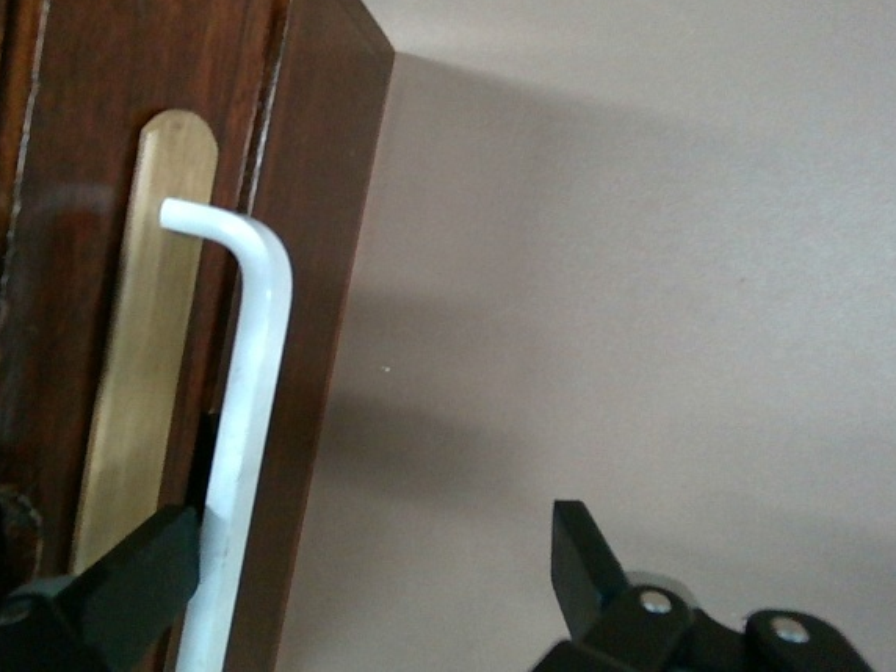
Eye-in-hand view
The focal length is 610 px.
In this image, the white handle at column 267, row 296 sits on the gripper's left.
